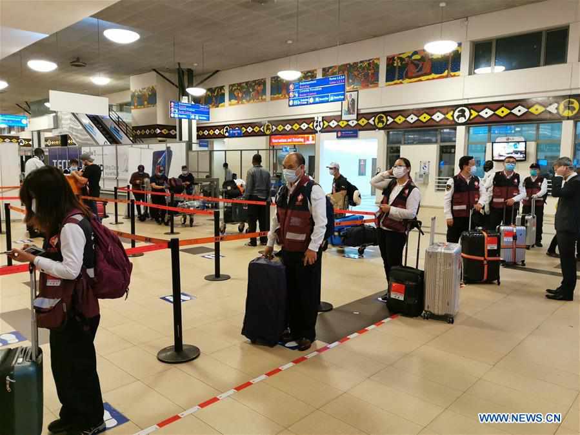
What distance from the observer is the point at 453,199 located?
5.89 m

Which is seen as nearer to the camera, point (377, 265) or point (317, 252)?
point (317, 252)

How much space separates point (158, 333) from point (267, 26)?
10939 mm

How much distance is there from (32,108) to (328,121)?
24.0 m

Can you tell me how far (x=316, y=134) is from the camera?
51.3ft

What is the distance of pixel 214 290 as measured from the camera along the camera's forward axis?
5398 mm

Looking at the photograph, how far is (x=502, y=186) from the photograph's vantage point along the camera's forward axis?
761 cm

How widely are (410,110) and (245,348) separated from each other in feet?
36.4

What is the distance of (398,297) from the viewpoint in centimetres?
455

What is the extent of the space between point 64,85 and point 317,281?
78.1ft

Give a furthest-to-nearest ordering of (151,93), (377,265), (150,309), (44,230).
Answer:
1. (151,93)
2. (377,265)
3. (150,309)
4. (44,230)

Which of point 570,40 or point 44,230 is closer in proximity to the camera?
point 44,230

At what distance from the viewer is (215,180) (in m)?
13.2

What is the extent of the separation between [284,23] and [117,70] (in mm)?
10017

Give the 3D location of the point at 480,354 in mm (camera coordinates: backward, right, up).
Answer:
(-3625, 1606, -1157)

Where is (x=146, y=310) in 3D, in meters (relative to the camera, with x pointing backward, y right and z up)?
(-4.61, -1.54, -1.00)

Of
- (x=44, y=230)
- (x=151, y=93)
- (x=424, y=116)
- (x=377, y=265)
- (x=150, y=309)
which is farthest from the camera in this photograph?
(x=151, y=93)

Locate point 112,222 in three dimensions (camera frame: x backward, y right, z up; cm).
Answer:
(-1163, -480, -13)

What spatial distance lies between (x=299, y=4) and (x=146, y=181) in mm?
6101

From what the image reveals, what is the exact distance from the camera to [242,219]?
9594 millimetres

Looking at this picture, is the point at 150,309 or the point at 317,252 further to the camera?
the point at 150,309

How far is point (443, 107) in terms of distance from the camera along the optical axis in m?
12.4

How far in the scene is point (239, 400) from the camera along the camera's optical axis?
283cm
